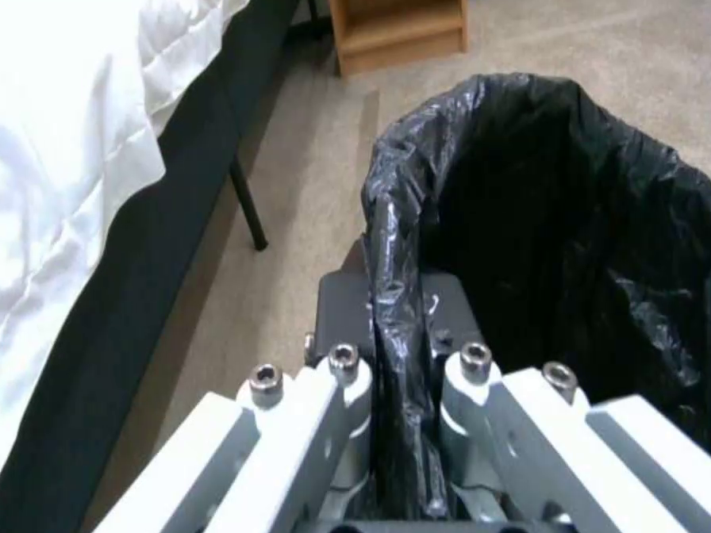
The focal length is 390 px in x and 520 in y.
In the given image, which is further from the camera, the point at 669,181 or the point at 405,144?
the point at 669,181

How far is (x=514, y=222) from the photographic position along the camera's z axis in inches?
7.59

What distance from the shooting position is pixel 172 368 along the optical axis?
26.63 inches

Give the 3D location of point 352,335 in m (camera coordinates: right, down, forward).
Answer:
(-0.001, 0.014, 0.103)

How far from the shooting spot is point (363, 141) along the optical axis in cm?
99.6

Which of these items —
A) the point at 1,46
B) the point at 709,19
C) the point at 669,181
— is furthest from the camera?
the point at 709,19

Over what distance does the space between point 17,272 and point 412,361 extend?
27.3cm

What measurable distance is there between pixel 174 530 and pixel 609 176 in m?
0.205

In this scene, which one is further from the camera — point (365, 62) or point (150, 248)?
point (365, 62)

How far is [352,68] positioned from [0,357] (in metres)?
1.166

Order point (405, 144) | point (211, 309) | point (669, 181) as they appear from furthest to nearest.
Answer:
point (211, 309) > point (669, 181) > point (405, 144)

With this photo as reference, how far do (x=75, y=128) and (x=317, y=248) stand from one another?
52.9cm

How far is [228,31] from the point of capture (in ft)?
2.187

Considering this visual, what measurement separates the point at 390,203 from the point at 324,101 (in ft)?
3.677

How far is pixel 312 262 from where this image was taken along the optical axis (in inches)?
30.20

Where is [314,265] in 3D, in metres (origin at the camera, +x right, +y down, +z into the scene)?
(-0.080, -0.003, 0.759)

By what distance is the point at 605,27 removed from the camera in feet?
3.559

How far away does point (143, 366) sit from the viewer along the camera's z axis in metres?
0.405

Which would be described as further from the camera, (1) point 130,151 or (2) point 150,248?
(2) point 150,248

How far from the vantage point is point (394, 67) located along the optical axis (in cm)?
121.3

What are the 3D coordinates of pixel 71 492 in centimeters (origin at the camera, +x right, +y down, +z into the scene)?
(-23.2, 13.9, 31.0)

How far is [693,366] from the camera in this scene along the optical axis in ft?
0.605

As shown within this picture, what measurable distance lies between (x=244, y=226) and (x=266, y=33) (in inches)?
12.99
